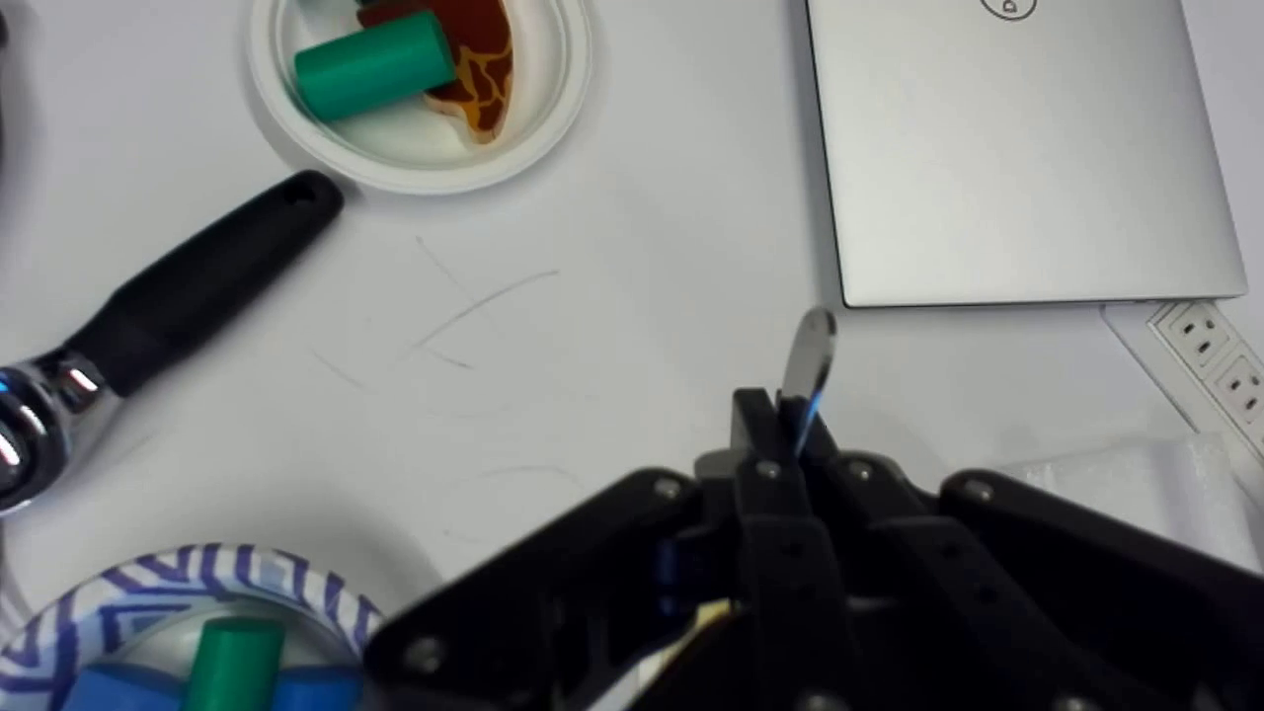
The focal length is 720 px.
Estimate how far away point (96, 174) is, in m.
0.310
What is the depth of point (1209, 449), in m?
0.368
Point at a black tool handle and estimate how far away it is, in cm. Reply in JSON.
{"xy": [169, 309], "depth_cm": 28.3}
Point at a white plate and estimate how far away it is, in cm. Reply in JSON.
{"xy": [401, 149], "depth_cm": 33.3}
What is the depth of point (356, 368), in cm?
31.5
